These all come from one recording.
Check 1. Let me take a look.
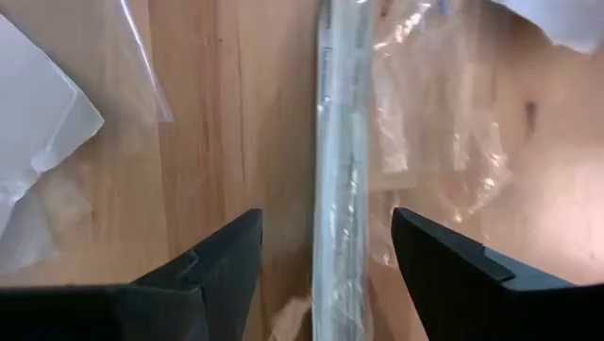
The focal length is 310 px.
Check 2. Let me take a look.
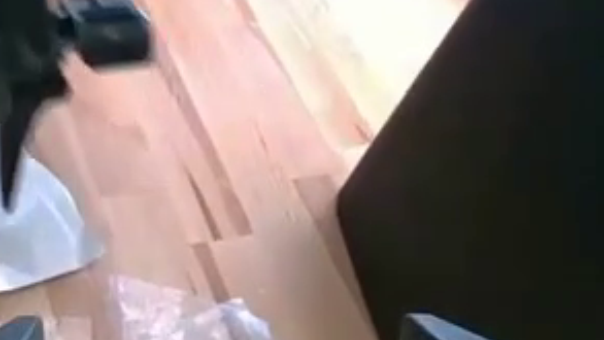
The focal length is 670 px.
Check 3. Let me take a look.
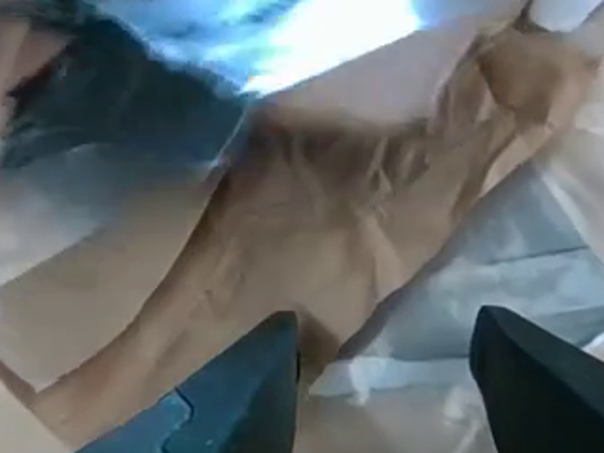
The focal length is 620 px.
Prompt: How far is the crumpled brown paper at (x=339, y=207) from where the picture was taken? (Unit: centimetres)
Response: 12.5 cm

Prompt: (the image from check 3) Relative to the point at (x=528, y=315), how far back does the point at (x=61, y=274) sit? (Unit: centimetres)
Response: 3.6 cm

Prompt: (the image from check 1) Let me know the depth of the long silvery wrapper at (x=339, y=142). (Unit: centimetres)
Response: 15.2 cm

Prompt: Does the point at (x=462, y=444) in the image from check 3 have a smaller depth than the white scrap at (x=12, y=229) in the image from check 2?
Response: Yes

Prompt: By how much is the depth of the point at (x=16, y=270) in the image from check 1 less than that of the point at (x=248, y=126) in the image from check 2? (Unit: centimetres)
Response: 31.9 cm

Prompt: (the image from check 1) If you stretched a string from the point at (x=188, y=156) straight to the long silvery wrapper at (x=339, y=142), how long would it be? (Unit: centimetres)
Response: 7.4 cm

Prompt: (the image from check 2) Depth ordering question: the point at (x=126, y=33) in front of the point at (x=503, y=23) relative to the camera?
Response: Yes

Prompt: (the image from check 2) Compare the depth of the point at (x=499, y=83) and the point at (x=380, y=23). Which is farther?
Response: The point at (x=380, y=23)

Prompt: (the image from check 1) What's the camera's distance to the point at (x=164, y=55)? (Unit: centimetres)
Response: 14.0 cm

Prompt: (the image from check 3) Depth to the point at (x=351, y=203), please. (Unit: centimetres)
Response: 12.4 cm

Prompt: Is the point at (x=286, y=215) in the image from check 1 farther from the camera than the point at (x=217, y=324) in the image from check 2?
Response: No

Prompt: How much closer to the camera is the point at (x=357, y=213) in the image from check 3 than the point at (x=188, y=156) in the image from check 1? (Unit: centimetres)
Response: 2.4 cm

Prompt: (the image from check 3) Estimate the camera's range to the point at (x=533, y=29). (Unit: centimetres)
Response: 12.5 cm

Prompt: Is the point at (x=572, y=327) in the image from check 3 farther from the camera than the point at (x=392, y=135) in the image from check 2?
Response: No

